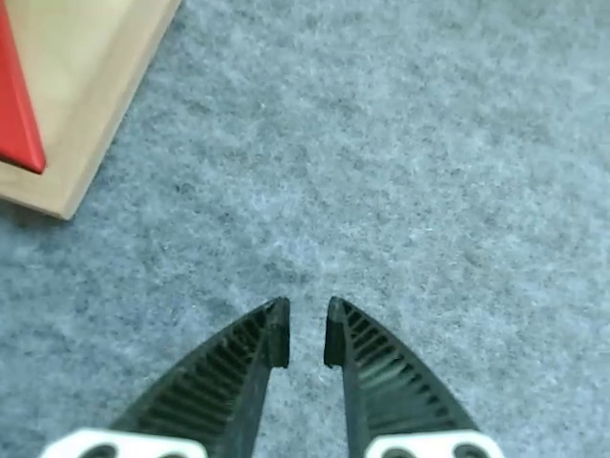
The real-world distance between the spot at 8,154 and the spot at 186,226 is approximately 2 in.
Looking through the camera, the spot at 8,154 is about 5 in away.
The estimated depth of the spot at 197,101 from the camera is 6 in.
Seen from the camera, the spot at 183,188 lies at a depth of 6 in.
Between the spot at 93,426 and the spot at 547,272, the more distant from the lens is the spot at 547,272.
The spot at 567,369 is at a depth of 6 in.
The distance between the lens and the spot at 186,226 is 6 in.
